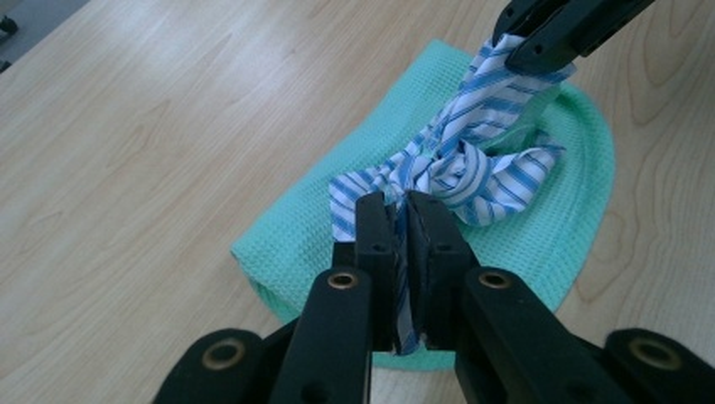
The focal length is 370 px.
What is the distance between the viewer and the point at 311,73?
0.794 ft

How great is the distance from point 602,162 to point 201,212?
0.208 metres

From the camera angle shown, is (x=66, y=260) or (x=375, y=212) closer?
(x=375, y=212)

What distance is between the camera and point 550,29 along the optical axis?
0.121m

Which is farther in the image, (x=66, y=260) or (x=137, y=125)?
(x=137, y=125)

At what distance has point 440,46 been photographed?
207mm

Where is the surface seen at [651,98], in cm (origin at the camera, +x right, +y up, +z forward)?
(15.2, 5.3, 18.6)

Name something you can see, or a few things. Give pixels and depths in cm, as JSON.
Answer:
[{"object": "striped strip", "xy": [456, 172], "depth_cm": 10.9}, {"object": "green cloth", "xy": [540, 228], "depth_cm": 16.3}]

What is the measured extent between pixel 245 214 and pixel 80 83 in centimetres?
20.6

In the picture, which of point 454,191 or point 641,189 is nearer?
point 454,191

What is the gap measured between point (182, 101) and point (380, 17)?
0.492ft

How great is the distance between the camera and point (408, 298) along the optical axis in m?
0.089

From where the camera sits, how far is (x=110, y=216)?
217 millimetres

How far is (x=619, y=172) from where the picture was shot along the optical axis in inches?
6.72

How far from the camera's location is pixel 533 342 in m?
0.054

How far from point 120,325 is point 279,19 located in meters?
0.230

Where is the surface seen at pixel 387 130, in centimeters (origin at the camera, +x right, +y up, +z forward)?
(1.7, 3.8, 19.4)

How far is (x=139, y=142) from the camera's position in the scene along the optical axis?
242mm
